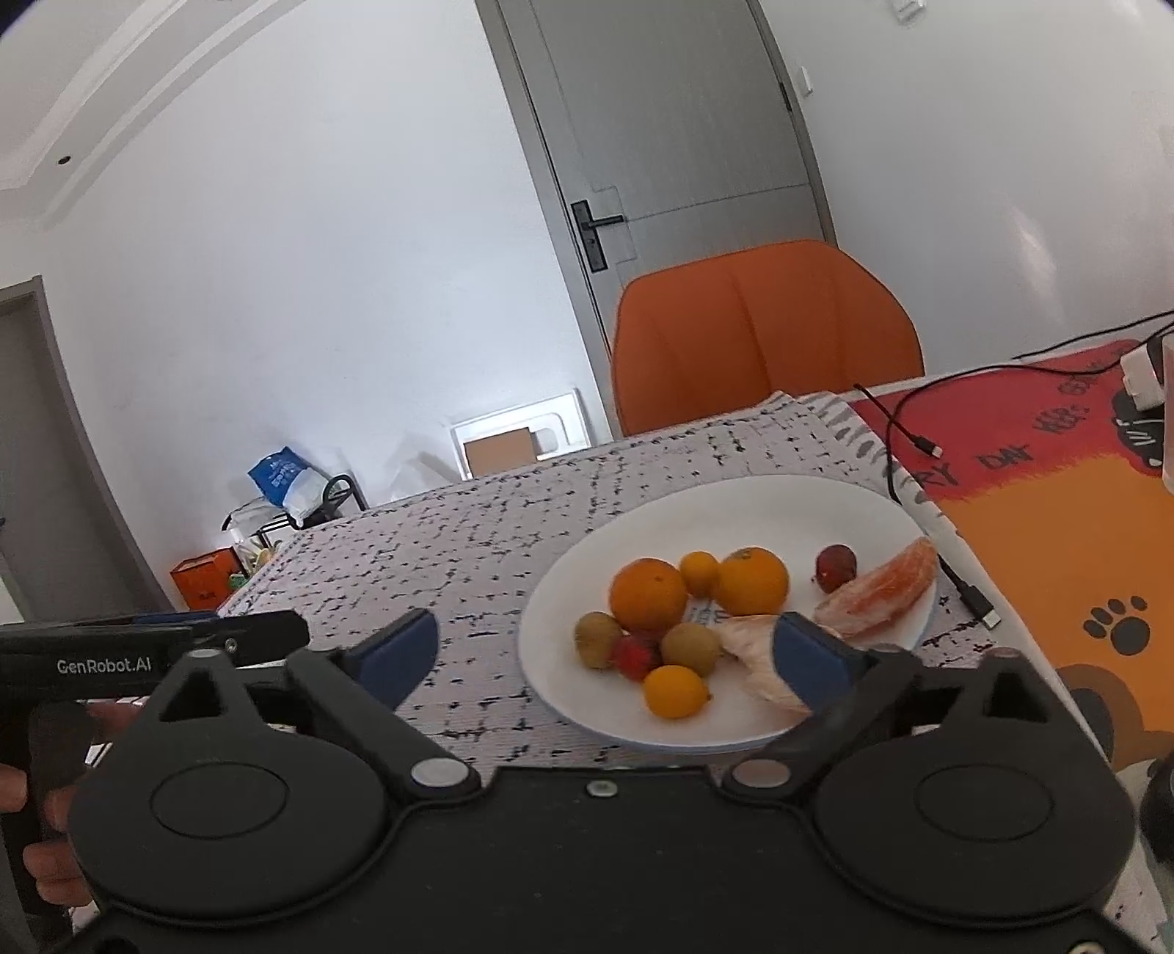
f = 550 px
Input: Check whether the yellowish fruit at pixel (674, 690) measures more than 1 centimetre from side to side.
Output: Yep.
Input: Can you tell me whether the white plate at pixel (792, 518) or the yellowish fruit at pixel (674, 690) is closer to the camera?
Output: The yellowish fruit.
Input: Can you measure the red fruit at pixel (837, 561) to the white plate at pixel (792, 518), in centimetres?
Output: About 6.0 centimetres.
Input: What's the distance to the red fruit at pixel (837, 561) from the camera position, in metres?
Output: About 0.255 metres.
